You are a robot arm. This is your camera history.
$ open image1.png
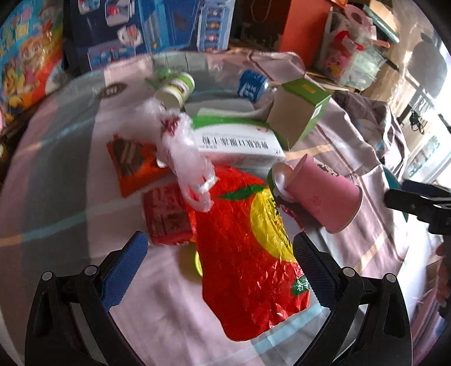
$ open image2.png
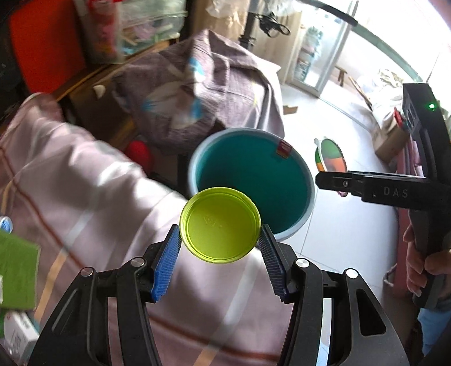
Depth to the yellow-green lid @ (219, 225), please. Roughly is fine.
about 0.12 m
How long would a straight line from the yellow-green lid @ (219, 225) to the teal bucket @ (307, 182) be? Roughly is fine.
about 0.26 m
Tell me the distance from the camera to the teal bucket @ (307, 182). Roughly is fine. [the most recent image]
about 0.32 m
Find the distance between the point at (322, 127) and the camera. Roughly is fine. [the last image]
about 1.16 m
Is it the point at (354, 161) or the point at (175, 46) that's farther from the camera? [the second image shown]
the point at (354, 161)
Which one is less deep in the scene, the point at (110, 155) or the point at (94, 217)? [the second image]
the point at (94, 217)
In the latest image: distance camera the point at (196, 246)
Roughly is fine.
about 0.11 m
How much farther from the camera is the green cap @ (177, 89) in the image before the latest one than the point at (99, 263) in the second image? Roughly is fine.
0.11 m
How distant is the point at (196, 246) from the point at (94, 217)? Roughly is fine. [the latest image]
about 0.15 m
